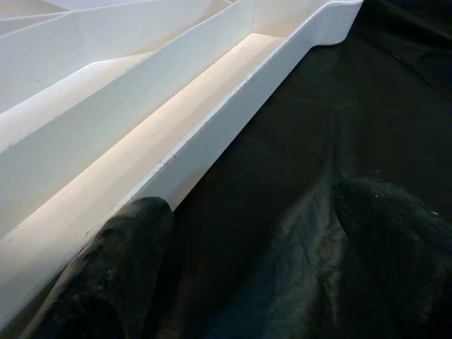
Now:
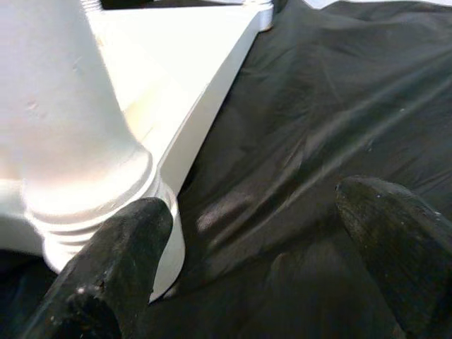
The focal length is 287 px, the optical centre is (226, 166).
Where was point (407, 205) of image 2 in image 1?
on the gripper
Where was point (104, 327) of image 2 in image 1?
on the gripper
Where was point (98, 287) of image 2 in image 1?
on the gripper
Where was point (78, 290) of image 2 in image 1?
on the gripper
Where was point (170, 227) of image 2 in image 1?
on the gripper
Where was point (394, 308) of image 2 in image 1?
on the gripper
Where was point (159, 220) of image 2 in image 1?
on the gripper
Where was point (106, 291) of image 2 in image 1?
on the gripper
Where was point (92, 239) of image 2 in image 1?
on the gripper
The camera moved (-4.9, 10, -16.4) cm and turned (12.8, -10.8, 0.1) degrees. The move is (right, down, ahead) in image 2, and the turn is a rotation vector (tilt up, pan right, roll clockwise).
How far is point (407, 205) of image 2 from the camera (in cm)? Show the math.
Match in image 1: it moves with the camera, so can't triangulate
Estimated depth ≈ 7.4 cm
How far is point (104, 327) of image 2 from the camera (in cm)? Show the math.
Match in image 1: it moves with the camera, so can't triangulate
Estimated depth ≈ 6.0 cm
